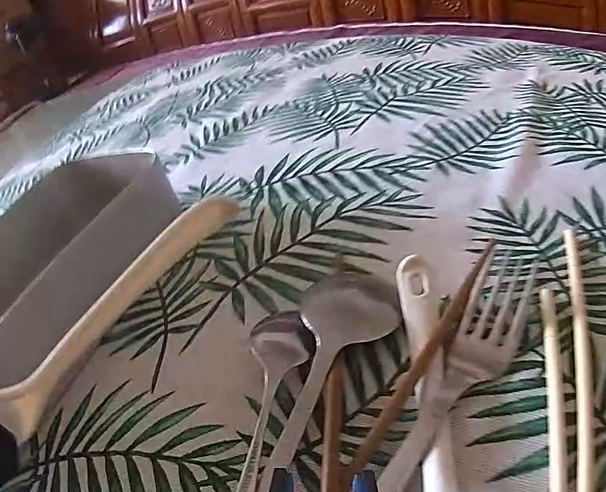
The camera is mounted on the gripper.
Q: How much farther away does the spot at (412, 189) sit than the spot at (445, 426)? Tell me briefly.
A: 12.4 cm farther.
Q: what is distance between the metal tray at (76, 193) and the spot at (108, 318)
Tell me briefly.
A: About 23.1 cm.
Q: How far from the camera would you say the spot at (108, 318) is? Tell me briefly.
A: Around 13.1 cm.
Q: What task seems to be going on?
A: Sorting or picking up utensils
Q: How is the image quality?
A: The image is slightly soft, with bright glare on the left side of the table.
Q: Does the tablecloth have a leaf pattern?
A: Yes, green leaves
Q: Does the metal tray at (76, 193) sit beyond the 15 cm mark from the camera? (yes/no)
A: Yes.
